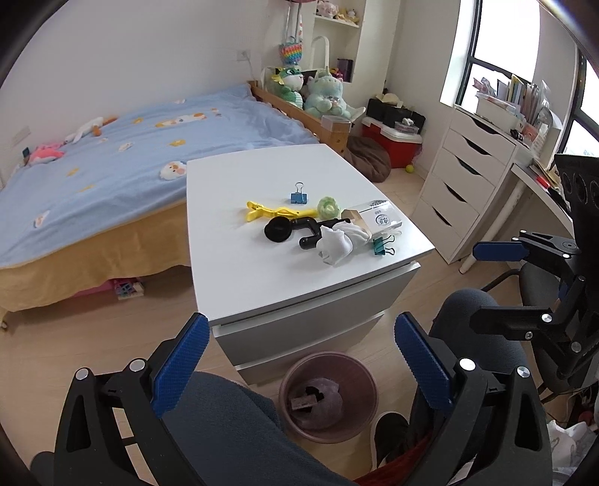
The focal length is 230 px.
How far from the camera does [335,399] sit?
543mm

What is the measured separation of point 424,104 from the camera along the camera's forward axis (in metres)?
1.299

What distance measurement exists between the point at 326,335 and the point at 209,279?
268mm

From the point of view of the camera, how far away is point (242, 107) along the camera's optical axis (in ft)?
3.321

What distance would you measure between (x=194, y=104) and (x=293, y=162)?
1.133m

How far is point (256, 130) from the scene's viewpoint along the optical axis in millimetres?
770

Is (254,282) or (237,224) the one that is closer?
(254,282)

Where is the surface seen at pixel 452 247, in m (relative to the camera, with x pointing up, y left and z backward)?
(0.028, -0.727, -0.950)

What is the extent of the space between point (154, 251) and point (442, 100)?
1.918 m

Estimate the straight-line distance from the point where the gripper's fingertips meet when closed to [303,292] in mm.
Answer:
120

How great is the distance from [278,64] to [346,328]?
1.491 m

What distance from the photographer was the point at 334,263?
277 mm

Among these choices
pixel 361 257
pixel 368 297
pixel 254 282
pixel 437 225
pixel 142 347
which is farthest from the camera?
pixel 437 225

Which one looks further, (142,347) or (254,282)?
(142,347)

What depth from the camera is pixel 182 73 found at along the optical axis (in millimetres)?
979

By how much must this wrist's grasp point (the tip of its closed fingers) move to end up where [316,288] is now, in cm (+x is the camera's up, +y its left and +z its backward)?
(-0.5, -1.7, -12.5)

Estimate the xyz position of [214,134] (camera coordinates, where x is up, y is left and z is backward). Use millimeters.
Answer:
(458, 337, -754)

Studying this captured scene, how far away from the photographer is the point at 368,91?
142.2 centimetres

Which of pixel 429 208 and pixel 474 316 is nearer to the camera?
pixel 474 316

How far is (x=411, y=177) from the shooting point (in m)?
1.573

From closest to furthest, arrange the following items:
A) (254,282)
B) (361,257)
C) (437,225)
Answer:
(254,282) < (361,257) < (437,225)

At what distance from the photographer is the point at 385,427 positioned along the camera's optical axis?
450mm

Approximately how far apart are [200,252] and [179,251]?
0.396m

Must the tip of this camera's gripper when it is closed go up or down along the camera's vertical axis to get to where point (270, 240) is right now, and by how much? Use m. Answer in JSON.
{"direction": "up", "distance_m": 0.052}

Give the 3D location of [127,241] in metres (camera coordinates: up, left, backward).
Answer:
(0.033, 0.476, -0.498)

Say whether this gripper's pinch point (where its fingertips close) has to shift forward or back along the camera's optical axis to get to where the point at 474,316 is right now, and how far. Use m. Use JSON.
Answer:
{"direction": "back", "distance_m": 0.030}

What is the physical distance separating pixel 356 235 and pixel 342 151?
43.0 centimetres
